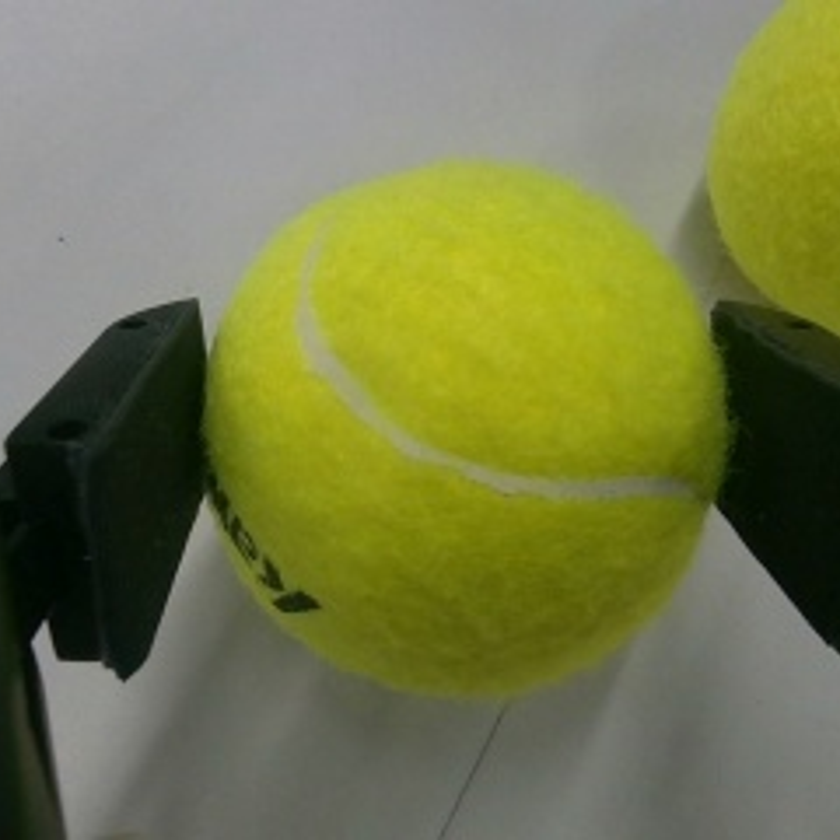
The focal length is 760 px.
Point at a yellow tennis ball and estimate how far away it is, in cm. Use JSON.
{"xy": [463, 393], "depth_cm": 6.3}
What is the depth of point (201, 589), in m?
0.122
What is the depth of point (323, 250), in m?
0.071
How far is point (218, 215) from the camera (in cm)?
14.7
